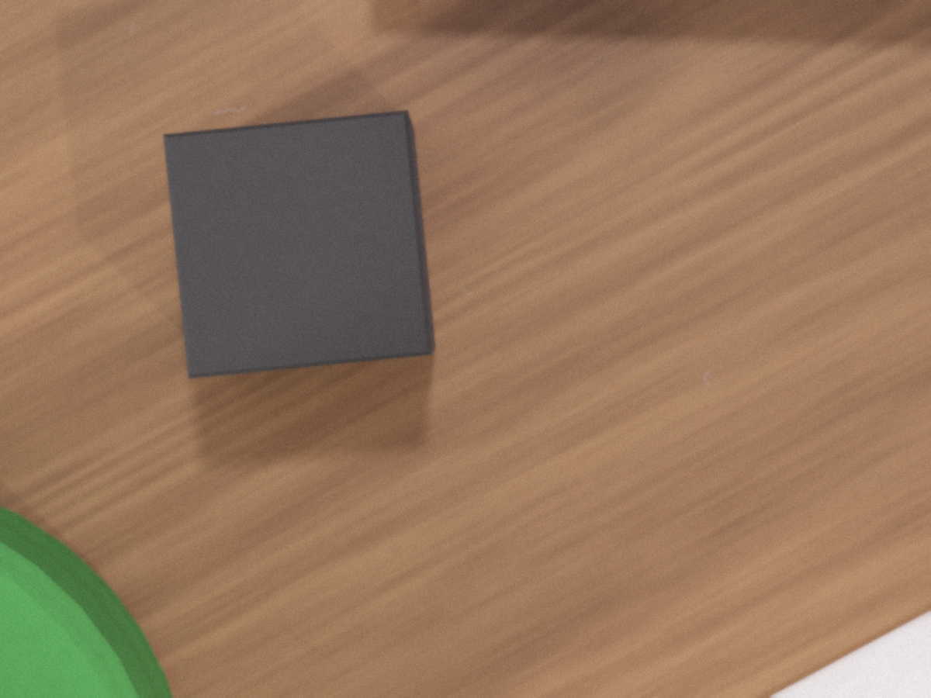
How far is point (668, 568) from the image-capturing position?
1.275ft

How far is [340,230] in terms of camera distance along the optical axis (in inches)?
13.47

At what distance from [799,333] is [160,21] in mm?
143

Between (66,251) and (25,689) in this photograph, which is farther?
(66,251)

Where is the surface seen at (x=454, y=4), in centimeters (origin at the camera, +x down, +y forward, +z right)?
(-6.9, 38.4, -0.2)

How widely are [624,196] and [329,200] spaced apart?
0.234ft

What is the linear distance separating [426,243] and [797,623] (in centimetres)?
10.7

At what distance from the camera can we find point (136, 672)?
365 mm

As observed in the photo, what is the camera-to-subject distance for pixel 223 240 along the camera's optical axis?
342mm

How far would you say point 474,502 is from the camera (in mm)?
388

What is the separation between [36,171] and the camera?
386 millimetres

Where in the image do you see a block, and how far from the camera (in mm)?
(299, 243), 342 mm

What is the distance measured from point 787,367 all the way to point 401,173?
95 millimetres

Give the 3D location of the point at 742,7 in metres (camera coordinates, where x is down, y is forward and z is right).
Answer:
(-0.068, 0.384, 0.055)

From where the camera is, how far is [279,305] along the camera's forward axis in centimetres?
34.3

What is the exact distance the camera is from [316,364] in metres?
0.344

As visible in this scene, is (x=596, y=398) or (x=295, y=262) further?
(x=596, y=398)
